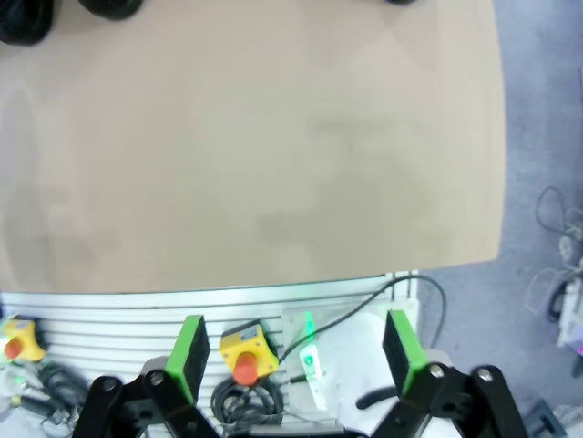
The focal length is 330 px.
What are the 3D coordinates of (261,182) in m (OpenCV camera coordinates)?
(-0.031, -0.047, 0.353)

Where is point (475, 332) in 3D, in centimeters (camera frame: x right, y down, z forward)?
(98.0, 56.6, 149.5)

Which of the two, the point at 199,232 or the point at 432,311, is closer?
the point at 199,232

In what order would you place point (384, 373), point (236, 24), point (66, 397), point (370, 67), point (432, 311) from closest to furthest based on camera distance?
point (236, 24)
point (370, 67)
point (384, 373)
point (66, 397)
point (432, 311)

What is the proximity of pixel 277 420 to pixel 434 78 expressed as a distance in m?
0.634

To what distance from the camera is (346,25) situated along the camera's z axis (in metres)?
0.314

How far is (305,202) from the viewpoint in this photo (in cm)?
36.2

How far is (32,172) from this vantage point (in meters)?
0.328

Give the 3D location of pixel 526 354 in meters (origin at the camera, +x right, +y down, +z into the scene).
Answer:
(1.495, 0.815, 1.595)

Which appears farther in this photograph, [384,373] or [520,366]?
[520,366]

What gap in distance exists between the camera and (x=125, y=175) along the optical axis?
341 mm

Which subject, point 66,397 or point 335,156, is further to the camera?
point 66,397

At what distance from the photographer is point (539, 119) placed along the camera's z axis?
4.067 feet

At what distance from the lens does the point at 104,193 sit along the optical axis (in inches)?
13.53

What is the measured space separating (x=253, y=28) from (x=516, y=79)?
1.485 meters

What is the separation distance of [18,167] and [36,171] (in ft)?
0.119

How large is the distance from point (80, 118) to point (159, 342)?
413 mm

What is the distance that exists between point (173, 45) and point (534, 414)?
9.773ft

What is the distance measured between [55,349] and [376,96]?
2.466 feet

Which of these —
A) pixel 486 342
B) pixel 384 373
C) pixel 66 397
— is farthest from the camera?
pixel 486 342

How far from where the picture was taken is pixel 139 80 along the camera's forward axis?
1.034 ft

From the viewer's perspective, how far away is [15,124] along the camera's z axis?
1.016ft

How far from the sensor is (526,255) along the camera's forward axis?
140.7 cm
